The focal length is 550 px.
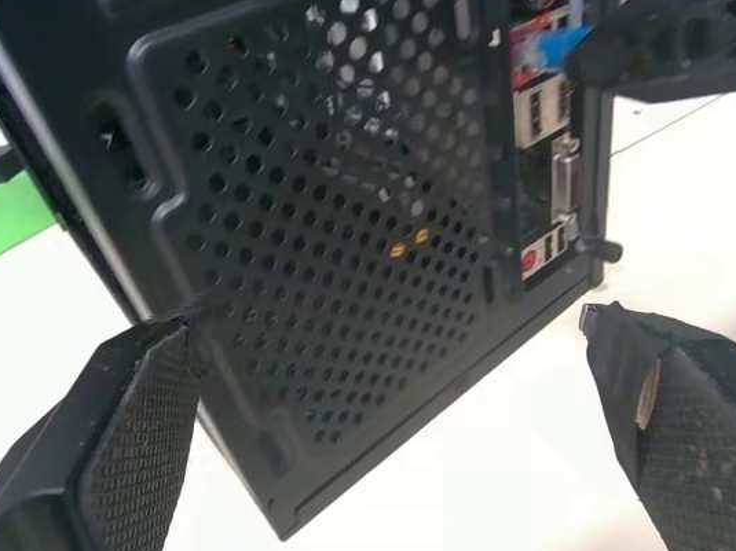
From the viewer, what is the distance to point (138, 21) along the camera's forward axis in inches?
4.22

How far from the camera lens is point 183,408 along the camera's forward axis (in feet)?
0.28

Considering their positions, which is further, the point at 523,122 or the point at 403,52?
the point at 523,122

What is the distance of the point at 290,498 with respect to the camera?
18.0cm

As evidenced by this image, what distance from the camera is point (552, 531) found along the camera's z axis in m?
0.18

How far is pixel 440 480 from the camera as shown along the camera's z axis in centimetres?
20.0

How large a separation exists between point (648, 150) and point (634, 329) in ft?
1.04

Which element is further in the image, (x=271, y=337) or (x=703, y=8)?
(x=271, y=337)

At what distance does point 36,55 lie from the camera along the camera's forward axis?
10.0 cm

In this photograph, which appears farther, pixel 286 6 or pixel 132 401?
pixel 286 6

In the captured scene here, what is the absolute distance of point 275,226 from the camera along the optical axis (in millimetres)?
143

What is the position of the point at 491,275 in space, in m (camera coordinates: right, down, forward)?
(0.047, 0.000, 0.210)

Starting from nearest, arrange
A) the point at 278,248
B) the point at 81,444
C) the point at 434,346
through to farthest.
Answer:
the point at 81,444 < the point at 278,248 < the point at 434,346

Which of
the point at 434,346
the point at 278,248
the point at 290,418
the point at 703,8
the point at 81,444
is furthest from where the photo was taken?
the point at 434,346

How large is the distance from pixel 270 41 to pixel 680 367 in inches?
4.17

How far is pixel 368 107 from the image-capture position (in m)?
0.15

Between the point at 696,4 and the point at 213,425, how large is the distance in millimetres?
157

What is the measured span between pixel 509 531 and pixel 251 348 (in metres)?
0.11

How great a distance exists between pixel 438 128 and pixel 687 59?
2.64 inches

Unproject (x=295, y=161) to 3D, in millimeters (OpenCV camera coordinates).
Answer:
(-19, -29, 140)

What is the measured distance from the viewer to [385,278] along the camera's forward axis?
0.575 feet

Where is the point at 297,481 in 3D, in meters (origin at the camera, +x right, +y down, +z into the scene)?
(-0.023, 0.069, 0.179)

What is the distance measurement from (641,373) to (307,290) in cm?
9.6
